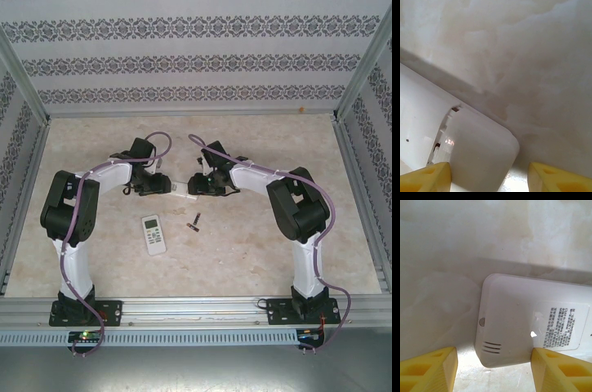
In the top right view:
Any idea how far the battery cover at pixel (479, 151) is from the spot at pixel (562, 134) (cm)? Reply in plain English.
The estimated distance from the spot at pixel (562, 134) to the battery cover at pixel (479, 151) is 4.0 centimetres.
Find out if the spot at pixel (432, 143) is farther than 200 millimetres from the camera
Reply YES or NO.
NO
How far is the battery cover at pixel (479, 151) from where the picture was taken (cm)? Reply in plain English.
The battery cover at pixel (479, 151) lies at roughly 8.6 centimetres from the camera.
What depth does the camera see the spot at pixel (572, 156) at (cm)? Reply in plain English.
In camera coordinates, the spot at pixel (572, 156) has a depth of 8.5 centimetres.
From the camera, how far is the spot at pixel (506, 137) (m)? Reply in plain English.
Along the camera's viewing axis, the spot at pixel (506, 137) is 0.090 metres out.
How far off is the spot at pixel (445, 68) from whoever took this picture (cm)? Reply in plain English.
Seen from the camera, the spot at pixel (445, 68) lies at a depth of 10.9 centimetres.
